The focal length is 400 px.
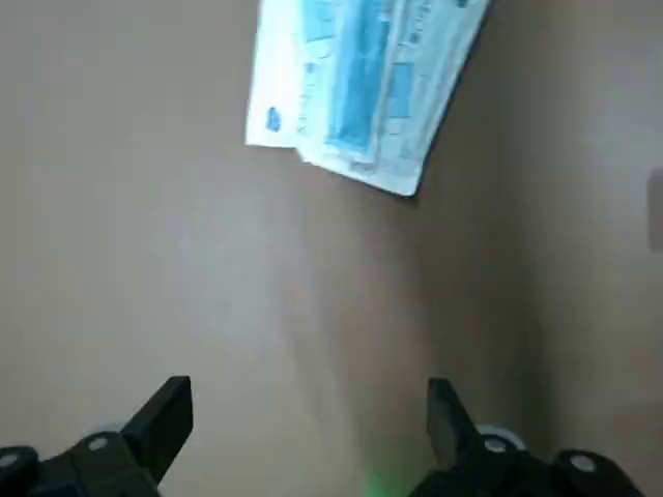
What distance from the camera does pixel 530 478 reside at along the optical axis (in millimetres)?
92

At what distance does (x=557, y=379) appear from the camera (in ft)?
1.958

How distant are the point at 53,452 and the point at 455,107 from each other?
0.721 metres

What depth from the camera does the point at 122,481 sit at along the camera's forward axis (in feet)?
0.252

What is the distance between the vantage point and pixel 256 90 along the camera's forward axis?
441 mm

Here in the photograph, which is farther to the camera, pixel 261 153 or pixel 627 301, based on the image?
pixel 627 301

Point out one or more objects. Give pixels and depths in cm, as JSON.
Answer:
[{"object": "packet", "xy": [357, 92], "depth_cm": 43.3}]

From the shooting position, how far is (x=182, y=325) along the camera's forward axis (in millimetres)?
527

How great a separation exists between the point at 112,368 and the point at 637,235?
72.8 cm

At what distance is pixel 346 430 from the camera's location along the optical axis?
23.60 inches

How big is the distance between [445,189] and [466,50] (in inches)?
6.15

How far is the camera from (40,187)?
46.1cm

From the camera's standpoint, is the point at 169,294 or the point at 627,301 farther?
the point at 627,301

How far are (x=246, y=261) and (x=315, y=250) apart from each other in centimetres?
8.8

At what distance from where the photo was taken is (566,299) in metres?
0.555

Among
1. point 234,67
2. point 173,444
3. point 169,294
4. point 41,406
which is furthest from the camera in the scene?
point 41,406

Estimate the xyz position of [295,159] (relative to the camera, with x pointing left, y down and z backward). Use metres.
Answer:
(0.044, -0.110, -0.470)

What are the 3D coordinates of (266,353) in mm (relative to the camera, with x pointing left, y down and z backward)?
(91, 136, -549)
